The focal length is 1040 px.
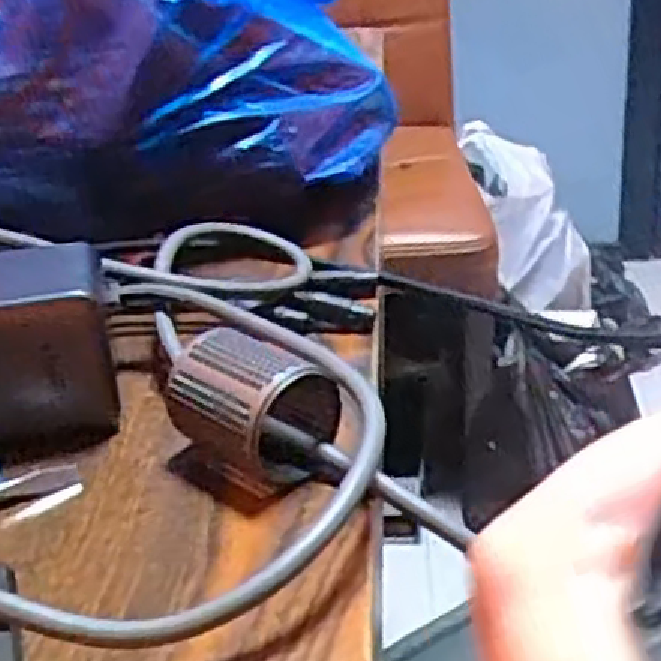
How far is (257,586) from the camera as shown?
25.9cm

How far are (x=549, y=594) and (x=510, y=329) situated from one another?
4.067 ft

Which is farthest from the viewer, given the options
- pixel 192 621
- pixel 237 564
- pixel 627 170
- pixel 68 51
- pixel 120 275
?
pixel 627 170

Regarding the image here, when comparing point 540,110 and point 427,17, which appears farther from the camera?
point 540,110

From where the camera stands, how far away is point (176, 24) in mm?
439

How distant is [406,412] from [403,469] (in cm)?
10.0

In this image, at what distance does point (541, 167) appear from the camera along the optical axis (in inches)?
67.12

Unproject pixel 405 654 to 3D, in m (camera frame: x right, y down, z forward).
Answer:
(0.034, 0.148, 0.484)

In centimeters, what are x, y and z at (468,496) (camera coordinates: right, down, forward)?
(17.3, 20.8, 132.2)

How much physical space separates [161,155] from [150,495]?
7.16 inches

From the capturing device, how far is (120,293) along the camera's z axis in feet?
1.27

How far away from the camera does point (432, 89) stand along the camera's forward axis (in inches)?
66.53

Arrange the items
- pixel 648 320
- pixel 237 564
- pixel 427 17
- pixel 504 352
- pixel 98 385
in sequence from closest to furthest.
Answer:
pixel 237 564
pixel 98 385
pixel 504 352
pixel 427 17
pixel 648 320

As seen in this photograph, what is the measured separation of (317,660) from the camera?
0.26m

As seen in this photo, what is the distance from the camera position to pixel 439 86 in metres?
1.67

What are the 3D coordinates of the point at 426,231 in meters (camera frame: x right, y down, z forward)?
(0.113, -0.117, 1.228)

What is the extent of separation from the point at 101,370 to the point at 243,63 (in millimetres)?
183

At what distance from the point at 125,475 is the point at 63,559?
40 mm

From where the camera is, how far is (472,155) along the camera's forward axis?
1.65m

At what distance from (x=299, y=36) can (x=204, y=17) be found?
61mm

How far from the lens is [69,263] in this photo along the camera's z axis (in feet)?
1.17

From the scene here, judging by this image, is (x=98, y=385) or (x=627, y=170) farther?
(x=627, y=170)

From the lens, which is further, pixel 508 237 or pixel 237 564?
pixel 508 237
